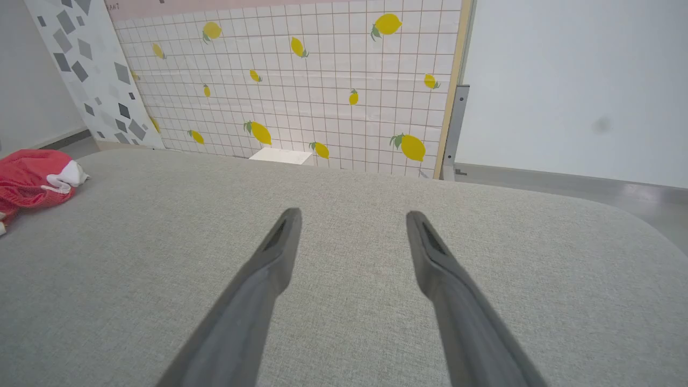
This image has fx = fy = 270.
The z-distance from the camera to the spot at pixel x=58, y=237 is 30 centimetres.
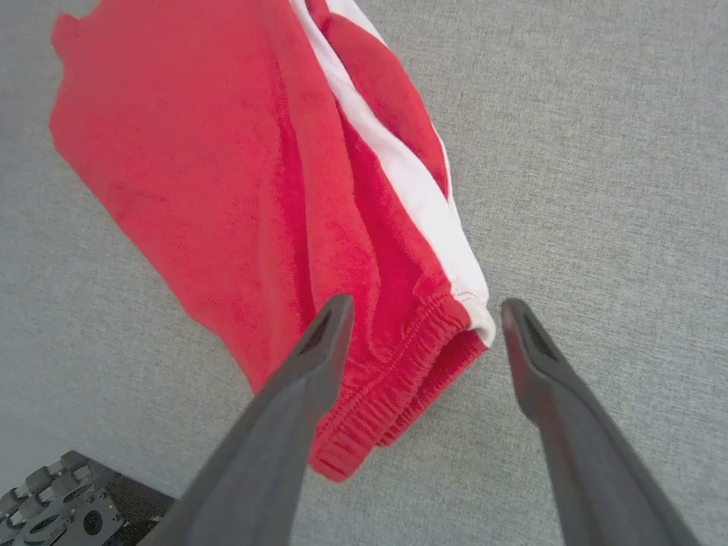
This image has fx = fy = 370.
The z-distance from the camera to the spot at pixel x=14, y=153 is 25 centimetres.
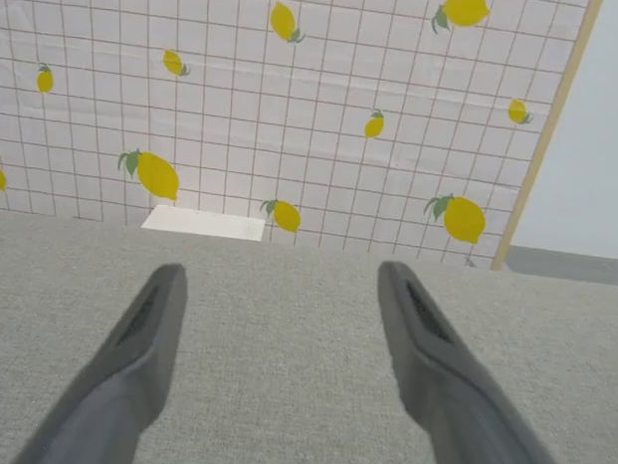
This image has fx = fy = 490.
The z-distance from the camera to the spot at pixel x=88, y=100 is 76 centimetres.
